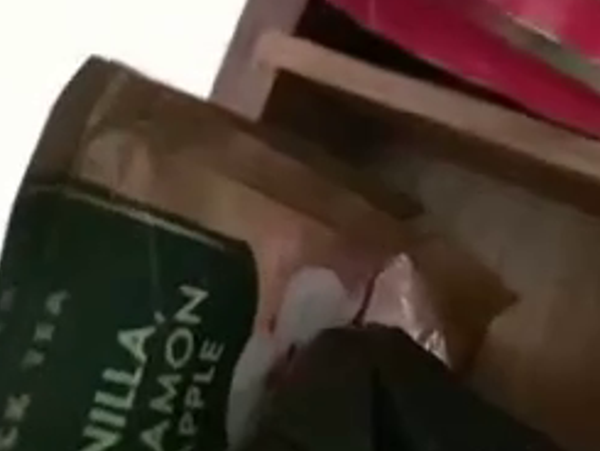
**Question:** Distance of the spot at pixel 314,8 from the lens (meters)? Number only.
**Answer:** 0.10

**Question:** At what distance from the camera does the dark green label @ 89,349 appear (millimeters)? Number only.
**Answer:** 82

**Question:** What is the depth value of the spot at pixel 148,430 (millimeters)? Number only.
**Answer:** 85

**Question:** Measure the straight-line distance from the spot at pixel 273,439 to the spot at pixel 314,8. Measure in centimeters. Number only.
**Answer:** 6

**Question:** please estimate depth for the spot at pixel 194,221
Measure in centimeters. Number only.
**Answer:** 9

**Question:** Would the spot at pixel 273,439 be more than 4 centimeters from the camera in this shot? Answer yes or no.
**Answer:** Yes.

